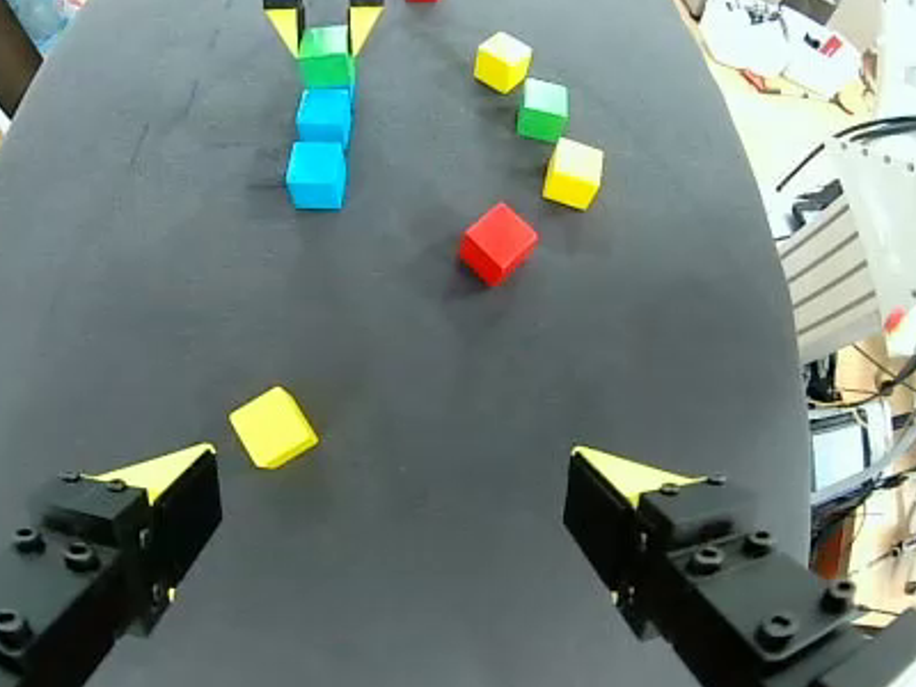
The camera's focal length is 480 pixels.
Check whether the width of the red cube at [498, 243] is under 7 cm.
Yes.
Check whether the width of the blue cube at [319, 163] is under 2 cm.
No.
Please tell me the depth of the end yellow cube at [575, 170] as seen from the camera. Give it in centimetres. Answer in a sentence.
The camera is 27 cm from the end yellow cube at [575, 170].
